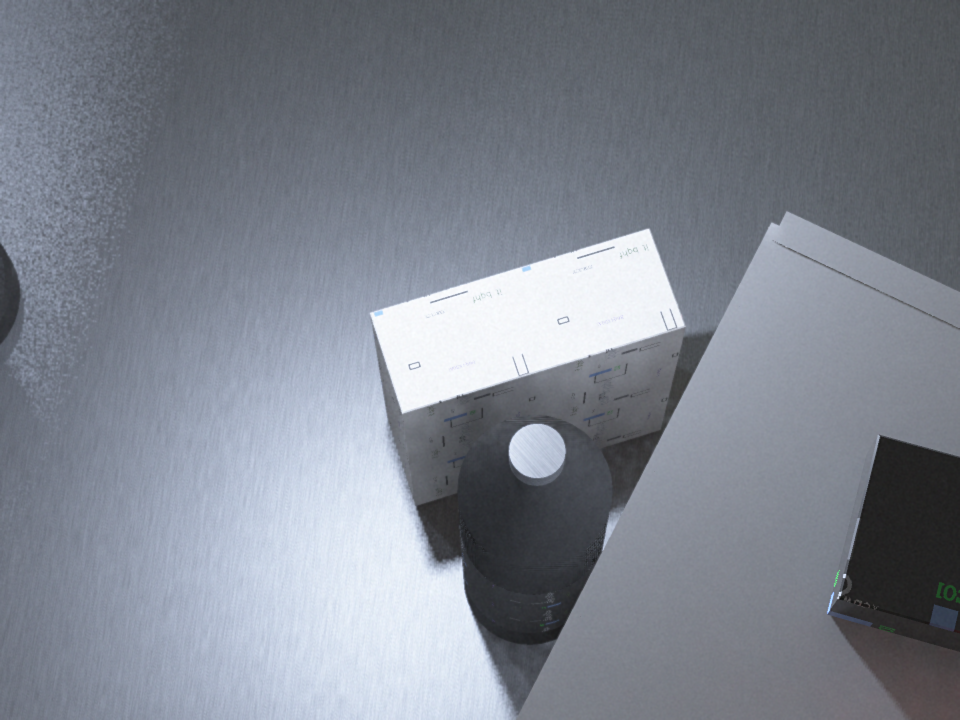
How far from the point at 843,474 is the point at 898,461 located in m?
0.034

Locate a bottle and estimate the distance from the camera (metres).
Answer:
[531,524], 1.214 metres

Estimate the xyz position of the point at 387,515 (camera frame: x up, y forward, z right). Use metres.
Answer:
(-0.105, 1.486, -0.062)

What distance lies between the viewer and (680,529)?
0.868m

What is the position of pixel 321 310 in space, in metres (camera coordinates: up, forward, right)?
(0.034, 1.532, -0.110)

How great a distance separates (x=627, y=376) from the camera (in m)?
1.358

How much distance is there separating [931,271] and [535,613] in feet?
1.301

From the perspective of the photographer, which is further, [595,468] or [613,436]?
[613,436]

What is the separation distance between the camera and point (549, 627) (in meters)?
1.411

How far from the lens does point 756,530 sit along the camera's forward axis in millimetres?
867

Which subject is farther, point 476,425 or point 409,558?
point 409,558

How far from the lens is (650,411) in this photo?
145.1 cm

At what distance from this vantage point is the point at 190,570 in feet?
4.839

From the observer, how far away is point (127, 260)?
1.545 meters

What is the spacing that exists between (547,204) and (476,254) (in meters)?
0.063

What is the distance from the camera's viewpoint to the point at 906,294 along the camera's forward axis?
0.897 metres

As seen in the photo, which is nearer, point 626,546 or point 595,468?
point 626,546

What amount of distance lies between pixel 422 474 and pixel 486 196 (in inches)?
9.38
